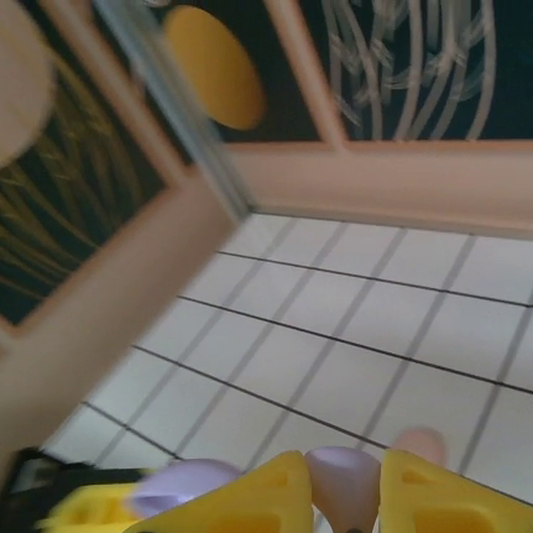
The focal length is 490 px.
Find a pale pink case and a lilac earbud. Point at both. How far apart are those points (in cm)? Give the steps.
Pale pink case: pixel (421, 443), depth: about 44.4 cm
Lilac earbud: pixel (346, 476), depth: about 9.1 cm
Offset across the image: about 12.2 cm
Depth offset = 44.4 - 9.1 = 35.3 cm
Total distance = sqrt(offset across the image^2 + depth offset^2) = sqrt(12.2^2 + 35.3^2) = 37.3 cm
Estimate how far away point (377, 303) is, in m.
0.60
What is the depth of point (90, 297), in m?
0.72
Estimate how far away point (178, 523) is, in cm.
6.6
